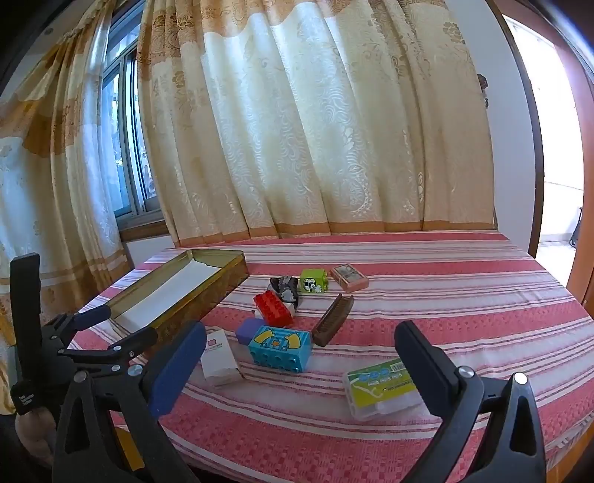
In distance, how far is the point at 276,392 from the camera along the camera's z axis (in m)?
0.210

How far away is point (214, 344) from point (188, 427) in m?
0.114

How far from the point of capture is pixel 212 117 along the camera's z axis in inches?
21.21

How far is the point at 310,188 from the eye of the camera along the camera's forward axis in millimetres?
583

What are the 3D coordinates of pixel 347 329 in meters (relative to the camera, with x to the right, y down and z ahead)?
(0.063, 0.097, 0.288)

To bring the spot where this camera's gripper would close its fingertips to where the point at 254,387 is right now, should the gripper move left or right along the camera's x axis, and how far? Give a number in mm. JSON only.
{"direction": "left", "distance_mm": 51}

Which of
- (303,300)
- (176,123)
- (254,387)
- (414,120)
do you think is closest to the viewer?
(254,387)

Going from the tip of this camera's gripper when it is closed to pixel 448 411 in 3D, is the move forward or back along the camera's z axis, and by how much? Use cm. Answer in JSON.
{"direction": "back", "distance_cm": 7.8}

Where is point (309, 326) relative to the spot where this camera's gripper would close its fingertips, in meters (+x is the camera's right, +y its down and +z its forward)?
(0.012, 0.060, 0.177)

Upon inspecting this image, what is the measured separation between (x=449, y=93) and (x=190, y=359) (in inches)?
26.79

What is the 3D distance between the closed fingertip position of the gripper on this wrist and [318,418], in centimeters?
12.6

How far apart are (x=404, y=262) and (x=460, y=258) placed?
0.132m

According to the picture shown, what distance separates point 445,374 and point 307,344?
20.0 cm

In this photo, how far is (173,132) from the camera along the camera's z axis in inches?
22.26

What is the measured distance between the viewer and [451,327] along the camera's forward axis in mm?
245

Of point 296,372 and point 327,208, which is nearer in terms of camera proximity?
point 296,372

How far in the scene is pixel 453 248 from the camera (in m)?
0.443

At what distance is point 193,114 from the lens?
0.527 meters

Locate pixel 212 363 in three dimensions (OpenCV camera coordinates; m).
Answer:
(-0.100, 0.123, 0.226)

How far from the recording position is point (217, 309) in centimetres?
37.3

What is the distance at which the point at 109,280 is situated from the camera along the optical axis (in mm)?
841

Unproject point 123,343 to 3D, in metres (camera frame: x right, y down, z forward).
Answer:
(-0.138, 0.068, 0.129)

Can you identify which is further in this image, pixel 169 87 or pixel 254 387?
pixel 169 87

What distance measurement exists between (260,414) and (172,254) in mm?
679

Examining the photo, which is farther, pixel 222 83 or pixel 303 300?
pixel 222 83

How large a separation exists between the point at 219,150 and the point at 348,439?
2.281 ft

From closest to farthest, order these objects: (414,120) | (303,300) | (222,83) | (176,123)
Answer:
1. (303,300)
2. (414,120)
3. (222,83)
4. (176,123)
